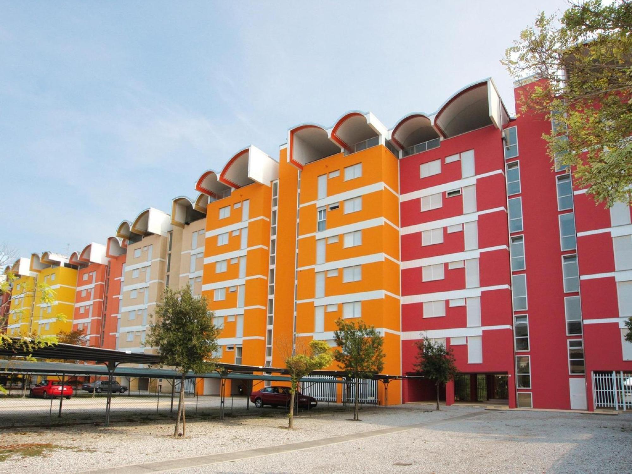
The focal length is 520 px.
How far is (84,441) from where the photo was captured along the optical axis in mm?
16469

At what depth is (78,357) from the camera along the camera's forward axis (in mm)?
21141

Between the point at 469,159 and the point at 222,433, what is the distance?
93.8 feet

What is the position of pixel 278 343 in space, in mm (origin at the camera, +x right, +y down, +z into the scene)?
(-3220, 9170, 44500)

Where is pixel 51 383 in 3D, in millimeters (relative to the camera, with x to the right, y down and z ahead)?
(-20142, 11134, 39344)

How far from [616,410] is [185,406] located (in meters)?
26.2

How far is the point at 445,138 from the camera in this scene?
41438 mm

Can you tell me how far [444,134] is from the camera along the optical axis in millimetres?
41250

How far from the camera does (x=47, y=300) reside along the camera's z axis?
8102 mm

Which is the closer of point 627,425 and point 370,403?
point 627,425

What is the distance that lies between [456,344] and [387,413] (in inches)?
383

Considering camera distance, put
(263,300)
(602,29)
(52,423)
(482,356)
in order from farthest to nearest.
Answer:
(263,300) > (482,356) > (52,423) > (602,29)

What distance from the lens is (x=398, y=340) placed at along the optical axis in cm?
4009

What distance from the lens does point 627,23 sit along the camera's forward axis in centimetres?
972

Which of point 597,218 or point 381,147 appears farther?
point 381,147

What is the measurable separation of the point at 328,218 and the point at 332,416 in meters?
19.7

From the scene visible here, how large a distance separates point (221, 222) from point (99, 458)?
132 ft

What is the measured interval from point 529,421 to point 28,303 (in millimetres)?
22474

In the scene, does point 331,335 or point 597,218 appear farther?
point 331,335

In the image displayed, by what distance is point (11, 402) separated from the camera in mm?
34625

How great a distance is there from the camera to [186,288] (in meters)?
19.7

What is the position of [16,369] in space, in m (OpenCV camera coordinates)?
(-13.52, 5.99, 23.39)

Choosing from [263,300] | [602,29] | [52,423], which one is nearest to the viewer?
[602,29]
